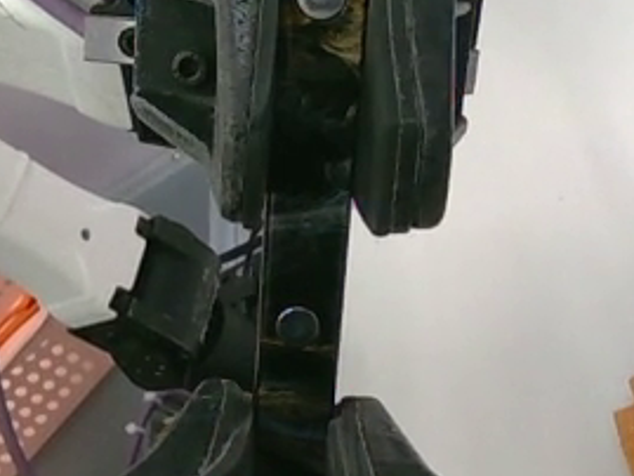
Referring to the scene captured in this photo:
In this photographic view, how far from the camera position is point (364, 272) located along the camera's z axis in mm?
620

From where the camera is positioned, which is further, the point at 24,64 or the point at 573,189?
the point at 573,189

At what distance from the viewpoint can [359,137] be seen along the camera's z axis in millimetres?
120

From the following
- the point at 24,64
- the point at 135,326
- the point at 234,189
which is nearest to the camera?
the point at 234,189

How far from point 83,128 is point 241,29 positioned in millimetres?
760

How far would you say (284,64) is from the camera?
12.2 cm

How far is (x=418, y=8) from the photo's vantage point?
118 mm

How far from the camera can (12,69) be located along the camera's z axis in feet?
1.087

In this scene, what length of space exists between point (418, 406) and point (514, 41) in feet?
0.882

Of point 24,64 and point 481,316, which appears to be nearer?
point 24,64

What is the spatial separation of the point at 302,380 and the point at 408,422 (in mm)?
415

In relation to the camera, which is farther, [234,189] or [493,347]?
[493,347]

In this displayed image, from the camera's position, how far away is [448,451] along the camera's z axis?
504 mm

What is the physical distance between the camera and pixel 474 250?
56.7 cm

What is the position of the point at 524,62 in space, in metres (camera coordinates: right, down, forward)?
(0.139, -0.117, 0.627)

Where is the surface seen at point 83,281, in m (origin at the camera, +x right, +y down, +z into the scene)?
(-0.127, 0.024, 0.501)

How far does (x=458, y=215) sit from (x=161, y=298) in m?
0.196

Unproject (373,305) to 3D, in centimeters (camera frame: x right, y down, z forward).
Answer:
(3.6, 4.4, 59.8)

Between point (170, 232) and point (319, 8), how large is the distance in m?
0.438

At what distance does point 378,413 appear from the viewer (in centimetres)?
12.4

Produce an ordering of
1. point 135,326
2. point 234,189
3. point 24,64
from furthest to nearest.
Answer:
point 135,326 > point 24,64 > point 234,189

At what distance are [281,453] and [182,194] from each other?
27.15 inches

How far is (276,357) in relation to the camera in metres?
0.129
